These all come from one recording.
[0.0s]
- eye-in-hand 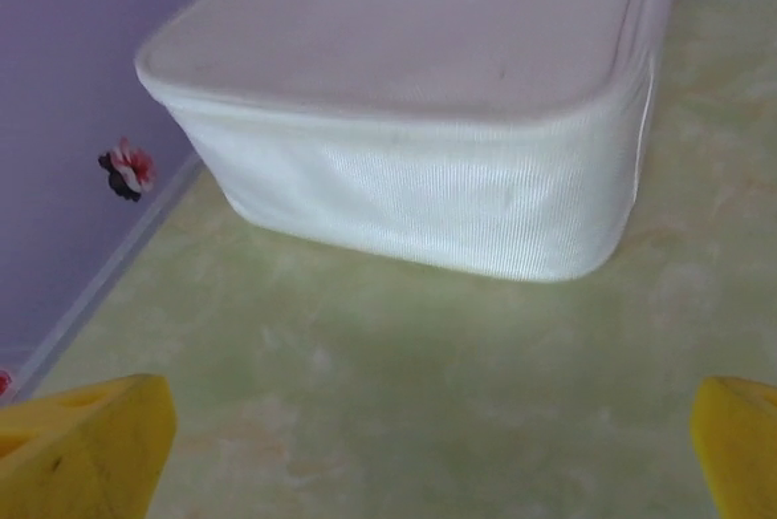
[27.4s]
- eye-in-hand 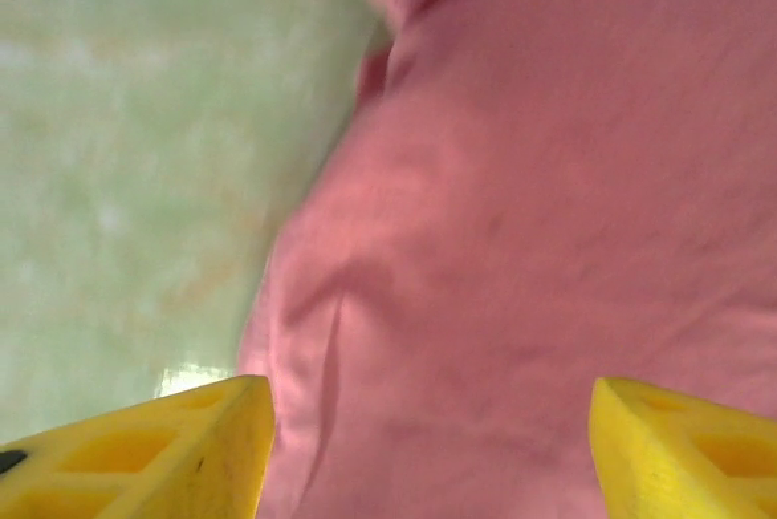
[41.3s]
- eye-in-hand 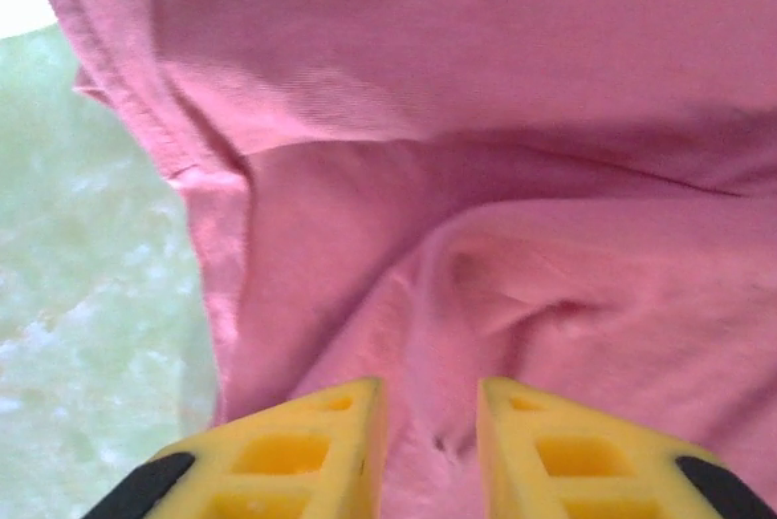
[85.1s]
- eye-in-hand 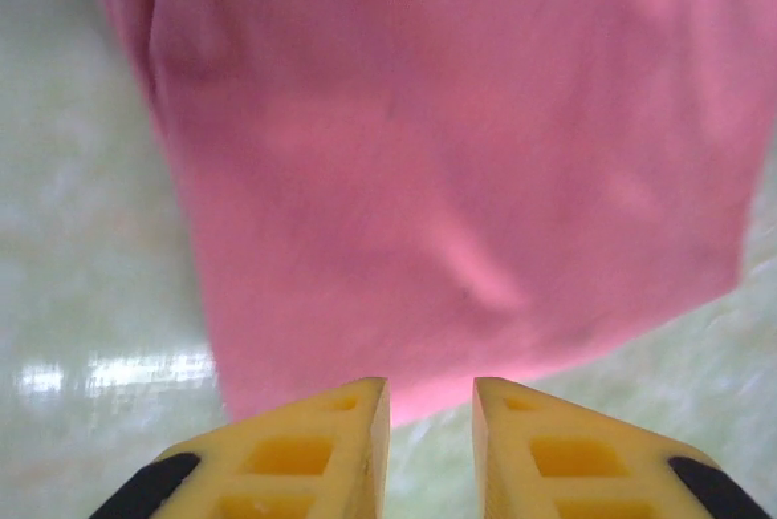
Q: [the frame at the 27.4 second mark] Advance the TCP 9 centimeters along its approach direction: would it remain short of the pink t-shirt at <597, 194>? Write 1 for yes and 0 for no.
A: 1
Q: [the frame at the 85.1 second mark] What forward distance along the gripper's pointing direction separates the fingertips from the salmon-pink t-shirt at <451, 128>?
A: ~12.4 centimeters.
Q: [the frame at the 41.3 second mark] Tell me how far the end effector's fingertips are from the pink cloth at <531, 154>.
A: ~8.9 centimeters.
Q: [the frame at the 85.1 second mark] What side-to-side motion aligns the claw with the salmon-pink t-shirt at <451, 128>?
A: Right 0.7 centimeters.
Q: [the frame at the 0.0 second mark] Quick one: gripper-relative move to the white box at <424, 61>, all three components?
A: Left 0.3 centimeters, then up 2.4 centimeters, then forward 13.2 centimeters.
